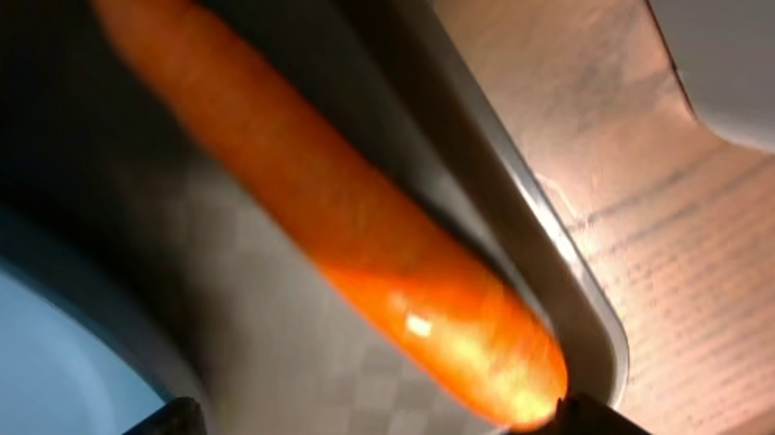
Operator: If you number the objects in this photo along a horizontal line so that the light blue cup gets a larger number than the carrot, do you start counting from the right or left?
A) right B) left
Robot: A
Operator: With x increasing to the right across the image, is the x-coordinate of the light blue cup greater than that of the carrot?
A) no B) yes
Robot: A
